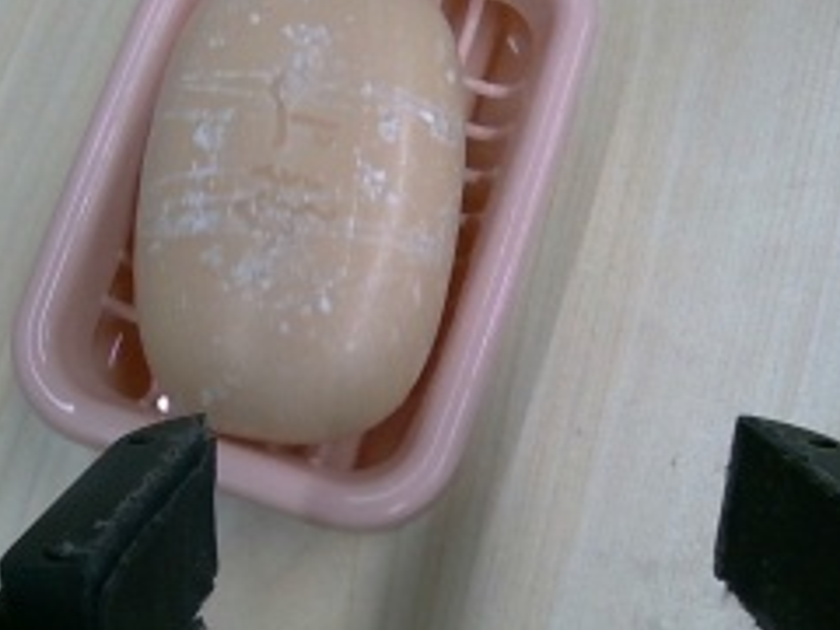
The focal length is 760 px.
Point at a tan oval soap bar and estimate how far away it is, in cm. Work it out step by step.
Location: (295, 229)
Endpoints: (138, 220), (456, 220)
Apparent size = 456 - 138 = 318 px
Actual size ≈ 5.6 cm
Depth = focal length * actual size / apparent size = 760 * 5.6 / 318 = 13.4 cm
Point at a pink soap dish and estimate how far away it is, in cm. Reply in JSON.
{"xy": [362, 481], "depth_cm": 13.4}
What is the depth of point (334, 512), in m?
0.133
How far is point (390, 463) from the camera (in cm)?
13.5
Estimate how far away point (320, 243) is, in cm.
12.6
